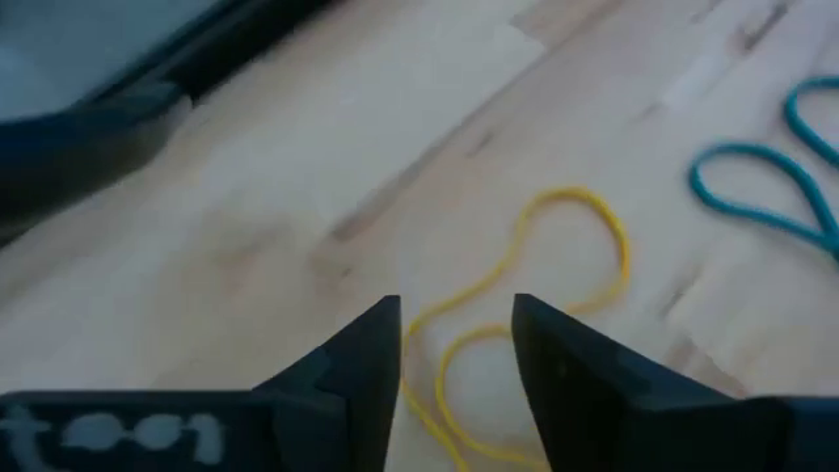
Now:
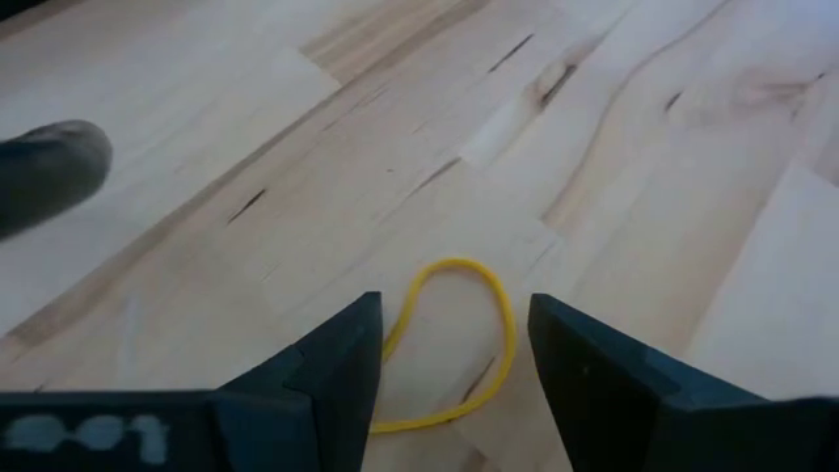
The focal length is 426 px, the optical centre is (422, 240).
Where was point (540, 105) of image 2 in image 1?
[747, 47]
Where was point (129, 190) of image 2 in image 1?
[393, 138]
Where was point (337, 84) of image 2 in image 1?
[544, 49]
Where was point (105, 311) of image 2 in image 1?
[386, 219]
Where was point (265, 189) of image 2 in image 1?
[491, 133]
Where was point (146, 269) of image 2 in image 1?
[410, 192]
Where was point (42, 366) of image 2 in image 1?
[351, 253]
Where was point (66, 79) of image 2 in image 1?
[345, 64]
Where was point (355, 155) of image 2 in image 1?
[565, 104]
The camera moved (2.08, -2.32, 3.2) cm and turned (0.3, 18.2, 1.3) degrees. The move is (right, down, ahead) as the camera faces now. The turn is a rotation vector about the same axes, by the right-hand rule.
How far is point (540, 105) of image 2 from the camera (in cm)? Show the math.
Same point in image 1: (747, 47)
Lens distortion: small
Corrected for the turn = (747, 47) rotated by (-0.3, -18.2, -1.3) degrees = (566, 75)
Disparity in y = 75 - 105 = -30 px
Pixels from centre = 75 - 240 = -165 px
Depth = (focal length · move down - pixels from centre · move ahead) / disparity = (426 · (-2.32) - (-165) · 3.2) / (-30) = (-988.32 - (-528)) / (-30) = -460.32 / (-30) = 15.3 cm
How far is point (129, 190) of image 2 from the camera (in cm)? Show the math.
Same point in image 1: (393, 138)
Lens distortion: small
Corrected for the turn = (393, 138) rotated by (-0.3, -18.2, -1.3) degrees = (247, 135)
Disparity in x = 247 - 129 = 118 px
Pixels from centre = 247 - 422 = -175 px
Depth = (focal length · move right - pixels from centre · move ahead) / disparity = (426 · 2.08 - (-175) · 3.2) / 118 = (886.08 - (-560)) / 118 = 1446.08 / 118 = 12.3 cm
